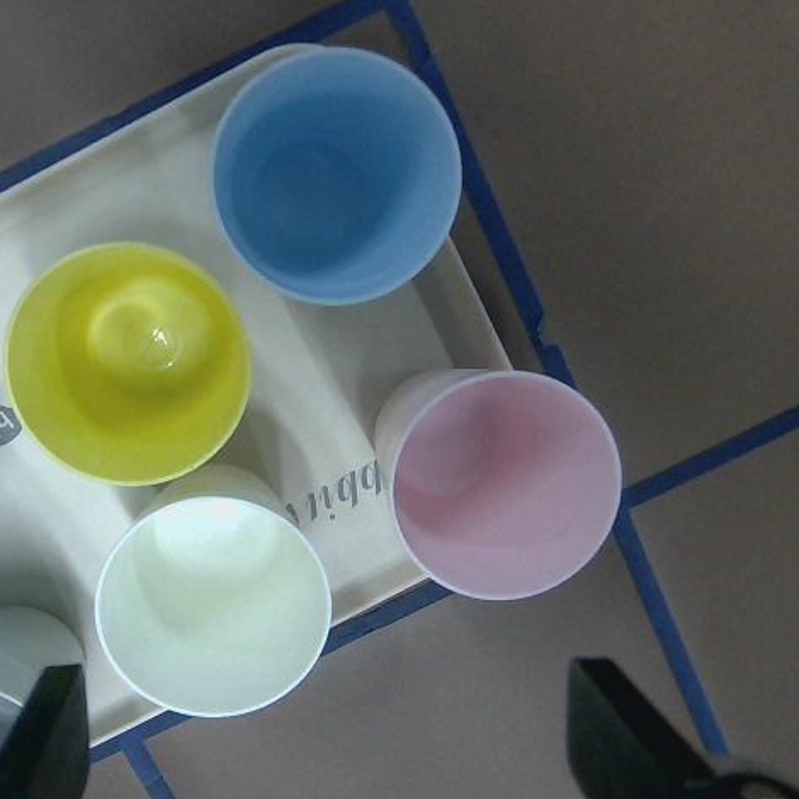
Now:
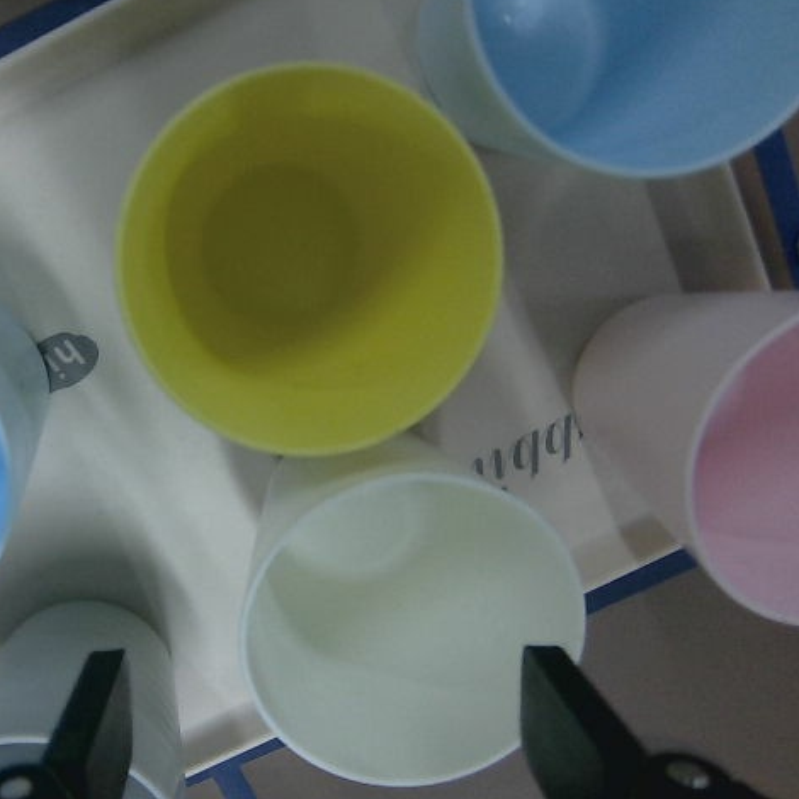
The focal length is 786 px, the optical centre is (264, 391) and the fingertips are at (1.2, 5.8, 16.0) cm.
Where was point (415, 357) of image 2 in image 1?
[216, 420]
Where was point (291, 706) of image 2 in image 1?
[141, 665]
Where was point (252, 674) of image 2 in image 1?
[105, 636]
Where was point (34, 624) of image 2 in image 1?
out of view
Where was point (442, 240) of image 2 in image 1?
[230, 343]
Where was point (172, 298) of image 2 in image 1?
[61, 382]
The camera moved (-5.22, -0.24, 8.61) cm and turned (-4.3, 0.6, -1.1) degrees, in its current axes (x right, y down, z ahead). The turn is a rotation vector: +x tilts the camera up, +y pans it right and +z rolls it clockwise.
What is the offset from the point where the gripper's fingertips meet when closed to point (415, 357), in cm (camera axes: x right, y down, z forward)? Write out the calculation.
Match in image 1: (216, 420)
Lens distortion: small
Corrected for the turn = (216, 420) rotated by (4.3, -0.6, 1.1) degrees = (208, 360)
Shift in x = 208 - 415 = -207 px
Pixels from centre = 208 - 264 = -56 px
Depth = (focal length * move right - pixels from centre * move ahead) / shift = (786 * (-5.22) - (-56) * 8.61) / (-207) = (-4102.92 - (-482.16)) / (-207) = -3620.76 / (-207) = 17.5 cm
Right of the camera = (x - centre x) * depth / focal length = (415 - 264) * 17.5 / 786 = 3.4 cm
Down from the camera = (y - centre y) * depth / focal length = (357 - 391) * 17.5 / 786 = -0.8 cm
Offset = (right, down, depth) - fingertips = (3.4, -0.8, 17.5) - (1.2, 5.8, 16.0) = (2.2, -6.6, 1.5) cm
If I closed now, would that point be between the fingertips? no
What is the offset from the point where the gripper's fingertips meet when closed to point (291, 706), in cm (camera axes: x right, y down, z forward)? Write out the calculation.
Match in image 1: (141, 665)
Lens distortion: small
Corrected for the turn = (141, 665) rotated by (4.3, -0.6, 1.1) degrees = (131, 598)
Shift in x = 131 - 291 = -160 px
Pixels from centre = 131 - 264 = -133 px
Depth = (focal length * move right - pixels from centre * move ahead) / shift = (786 * (-5.22) - (-133) * 8.61) / (-160) = (-4102.92 - (-1145.13)) / (-160) = -2957.79 / (-160) = 18.5 cm
Right of the camera = (x - centre x) * depth / focal length = (291 - 264) * 18.5 / 786 = 0.6 cm
Down from the camera = (y - centre y) * depth / focal length = (706 - 391) * 18.5 / 786 = 7.4 cm
Offset = (right, down, depth) - fingertips = (0.6, 7.4, 18.5) - (1.2, 5.8, 16.0) = (-0.6, 1.6, 2.5) cm
If I closed now, would that point be between the fingertips? no
